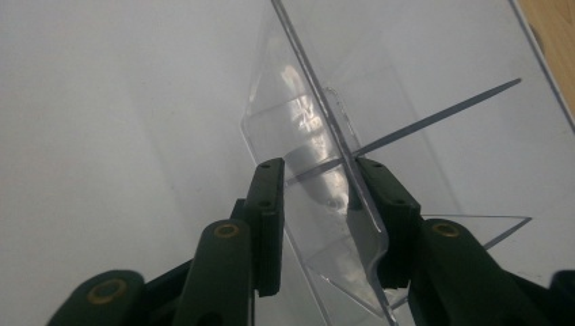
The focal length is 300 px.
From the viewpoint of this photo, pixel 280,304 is 5.9 inches away.
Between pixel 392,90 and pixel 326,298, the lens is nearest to pixel 326,298.
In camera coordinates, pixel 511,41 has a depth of 8.7 inches.
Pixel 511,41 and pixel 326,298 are 9.1 inches apart.
